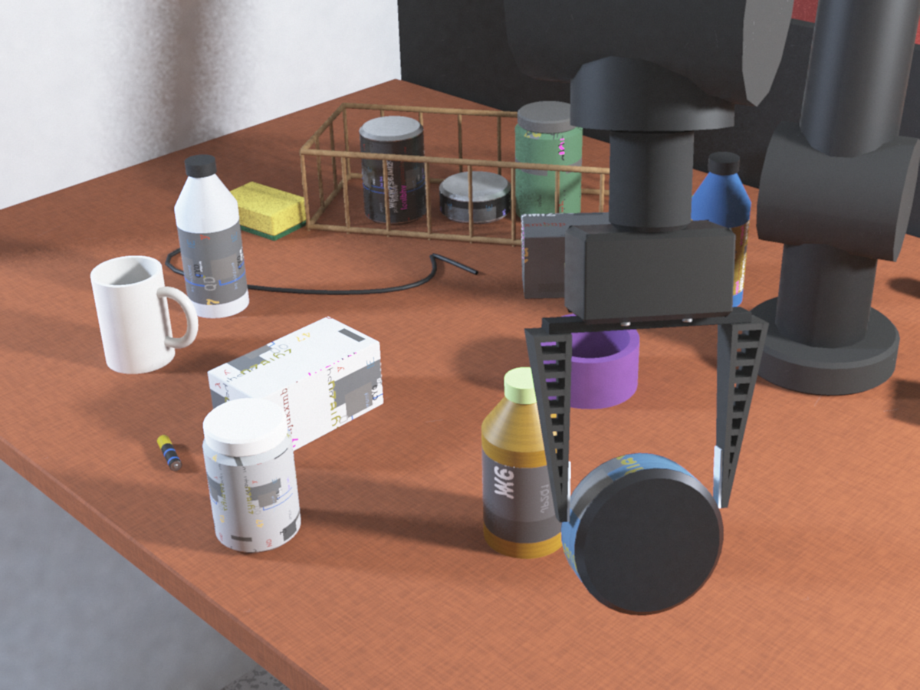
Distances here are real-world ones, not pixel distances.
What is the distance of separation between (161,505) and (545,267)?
0.48m

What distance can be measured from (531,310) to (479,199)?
0.22 m

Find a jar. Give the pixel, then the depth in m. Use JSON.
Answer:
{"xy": [251, 475], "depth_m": 0.959}

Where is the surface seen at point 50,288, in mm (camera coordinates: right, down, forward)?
(-441, -61, 1403)

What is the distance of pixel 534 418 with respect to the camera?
0.94 meters

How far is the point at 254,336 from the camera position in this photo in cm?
130.0

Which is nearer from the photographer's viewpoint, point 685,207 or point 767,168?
point 685,207

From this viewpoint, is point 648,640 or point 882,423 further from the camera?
point 882,423

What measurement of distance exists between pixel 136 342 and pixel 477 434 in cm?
34.1

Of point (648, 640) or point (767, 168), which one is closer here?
point (648, 640)

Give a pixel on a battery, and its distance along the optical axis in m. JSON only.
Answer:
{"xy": [169, 452], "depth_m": 1.105}

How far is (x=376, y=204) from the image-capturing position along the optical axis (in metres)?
1.51

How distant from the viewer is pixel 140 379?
1.23 m

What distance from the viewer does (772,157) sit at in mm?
1121

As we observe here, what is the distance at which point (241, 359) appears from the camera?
1129mm

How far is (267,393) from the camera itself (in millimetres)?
1080

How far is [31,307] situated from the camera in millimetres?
1365

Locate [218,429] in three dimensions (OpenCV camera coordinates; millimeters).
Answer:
(-178, 63, 960)

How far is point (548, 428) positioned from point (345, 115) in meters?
1.00
